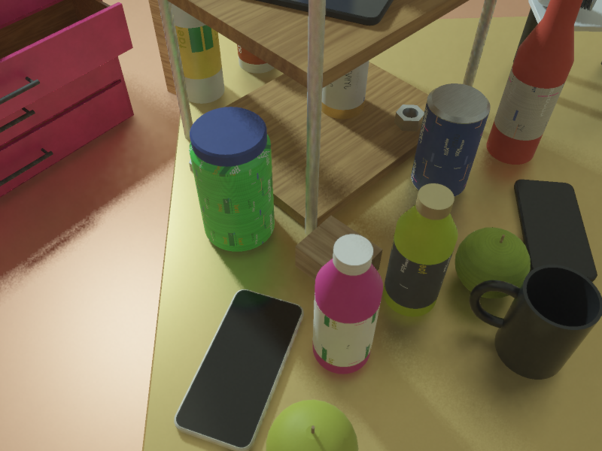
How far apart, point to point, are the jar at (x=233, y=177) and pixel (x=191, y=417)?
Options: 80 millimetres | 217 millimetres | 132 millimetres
217 millimetres
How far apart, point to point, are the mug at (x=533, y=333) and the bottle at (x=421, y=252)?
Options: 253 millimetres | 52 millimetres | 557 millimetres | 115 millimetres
115 millimetres
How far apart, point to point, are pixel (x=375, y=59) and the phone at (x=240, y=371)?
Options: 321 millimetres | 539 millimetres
539 millimetres
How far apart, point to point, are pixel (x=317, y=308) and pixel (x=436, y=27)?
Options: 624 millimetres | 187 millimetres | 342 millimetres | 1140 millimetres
624 millimetres
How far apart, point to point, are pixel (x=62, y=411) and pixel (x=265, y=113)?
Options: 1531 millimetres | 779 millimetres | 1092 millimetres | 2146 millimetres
779 millimetres
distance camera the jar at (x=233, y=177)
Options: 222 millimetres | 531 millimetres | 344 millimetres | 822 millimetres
531 millimetres
